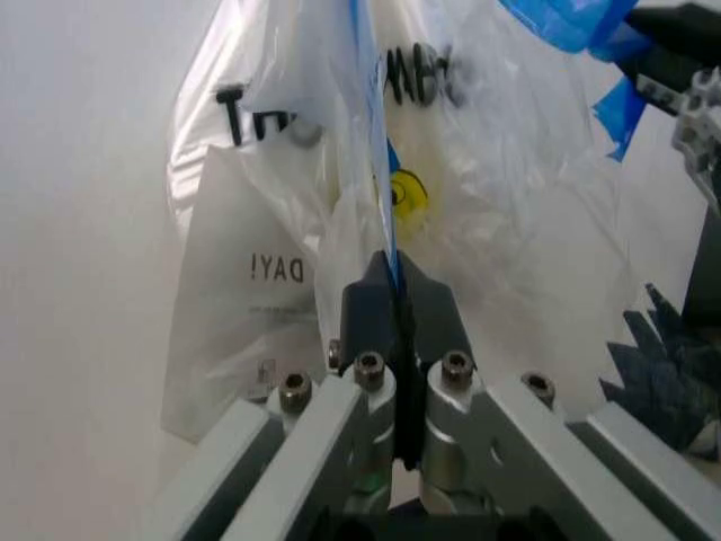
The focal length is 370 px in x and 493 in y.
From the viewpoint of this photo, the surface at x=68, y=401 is 30.8 cm away.
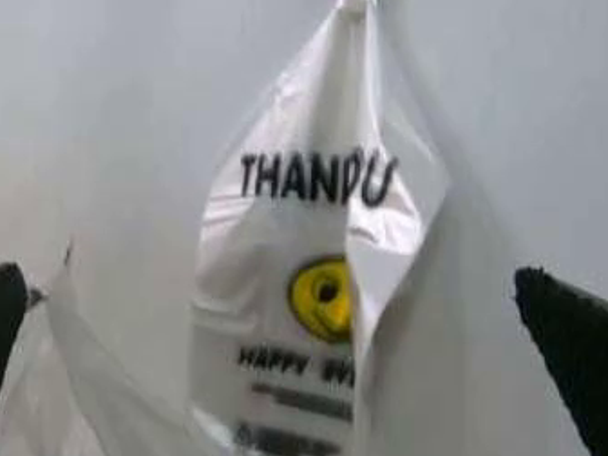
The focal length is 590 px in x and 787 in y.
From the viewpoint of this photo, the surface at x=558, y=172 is 48.5 cm away.
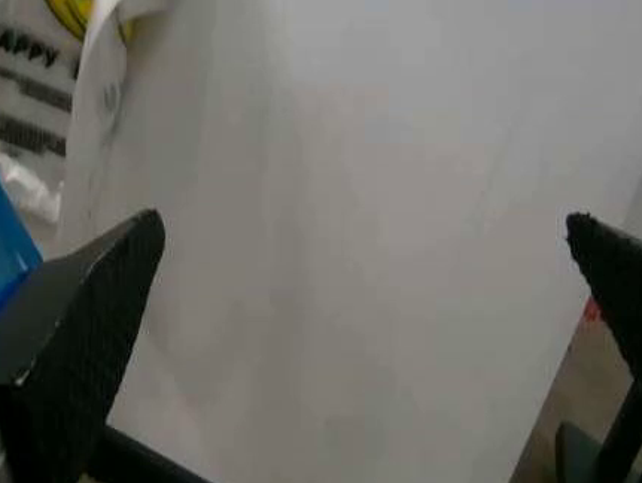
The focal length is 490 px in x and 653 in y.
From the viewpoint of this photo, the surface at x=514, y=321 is 45.3 cm away.
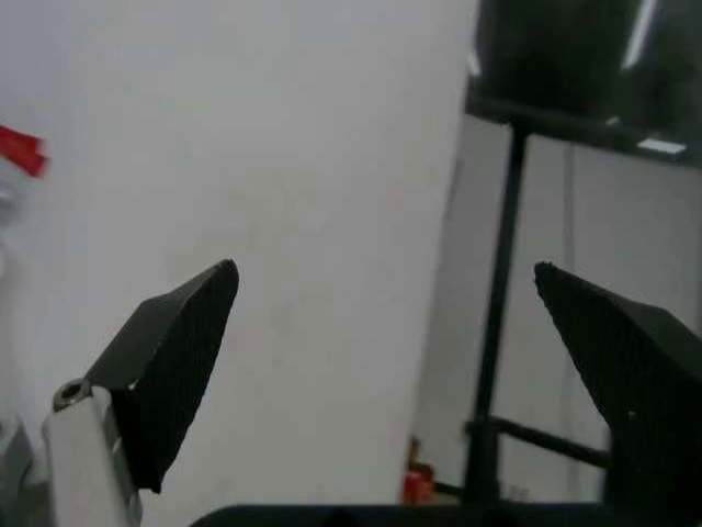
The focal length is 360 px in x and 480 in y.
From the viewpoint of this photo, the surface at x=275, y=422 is 42.8 cm away.
